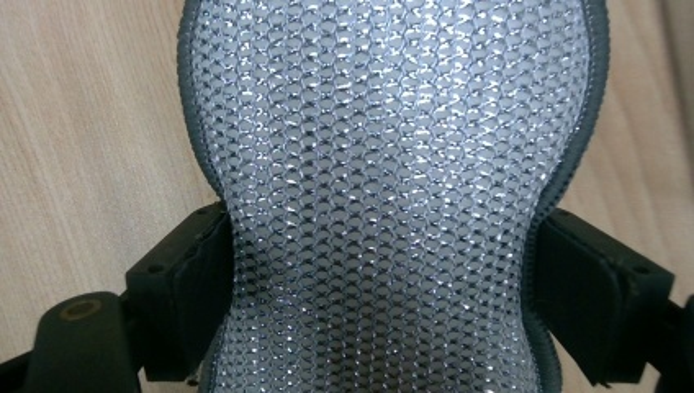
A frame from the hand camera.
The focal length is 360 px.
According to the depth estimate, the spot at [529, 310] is 8.3 cm from the camera.
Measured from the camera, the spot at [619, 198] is 12.8 cm away.
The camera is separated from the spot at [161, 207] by 13.2 cm.
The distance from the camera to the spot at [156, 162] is 13.0 cm.
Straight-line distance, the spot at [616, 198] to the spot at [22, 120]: 21.6 cm.
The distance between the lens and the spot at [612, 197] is 12.8 cm.
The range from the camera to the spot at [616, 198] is 12.8 cm.
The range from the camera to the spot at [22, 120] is 12.7 cm.
